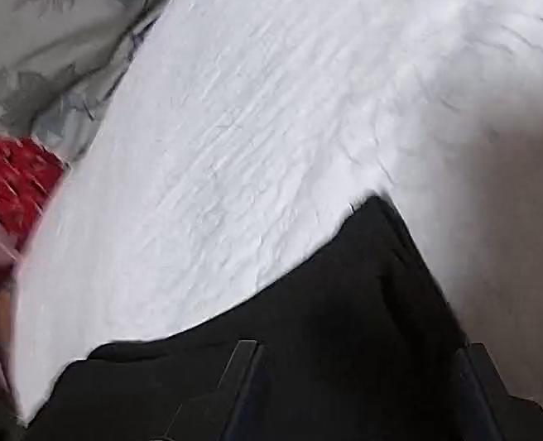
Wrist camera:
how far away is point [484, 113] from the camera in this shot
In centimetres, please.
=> I'd say 16.0 cm.
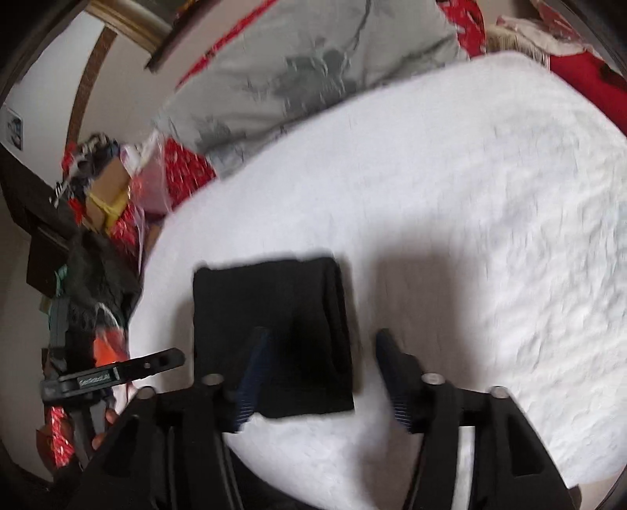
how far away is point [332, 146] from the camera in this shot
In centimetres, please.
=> I'd say 31.3 cm.
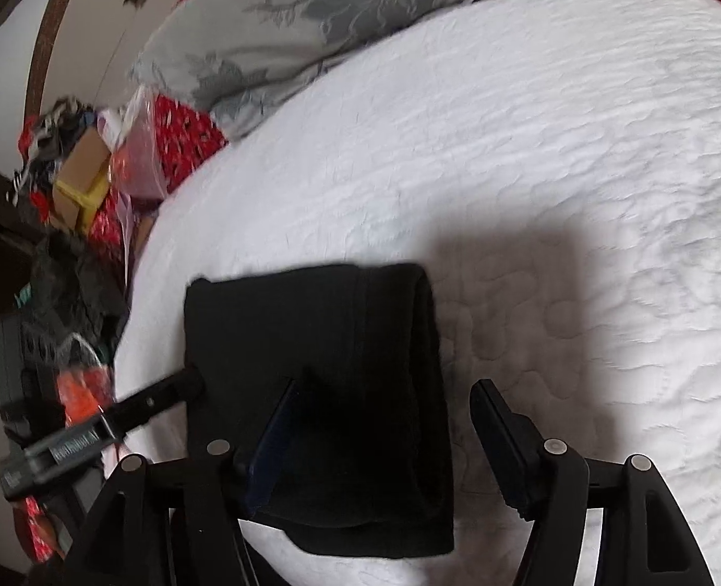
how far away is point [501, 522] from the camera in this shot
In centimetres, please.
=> I'd say 9.9 cm.
